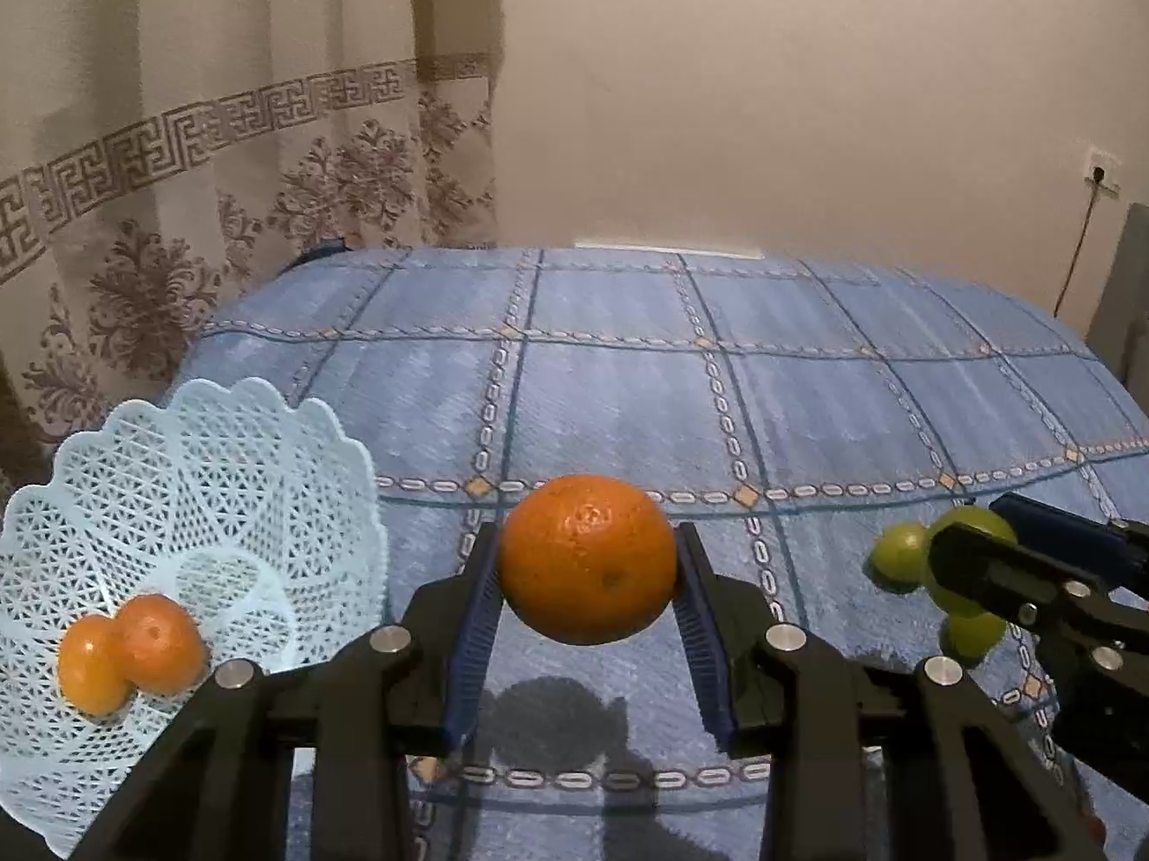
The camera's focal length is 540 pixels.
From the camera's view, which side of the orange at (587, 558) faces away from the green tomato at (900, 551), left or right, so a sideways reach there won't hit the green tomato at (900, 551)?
left
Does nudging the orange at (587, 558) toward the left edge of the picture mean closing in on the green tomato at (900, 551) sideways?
no
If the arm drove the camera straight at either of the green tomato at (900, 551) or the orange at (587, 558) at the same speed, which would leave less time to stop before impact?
the orange
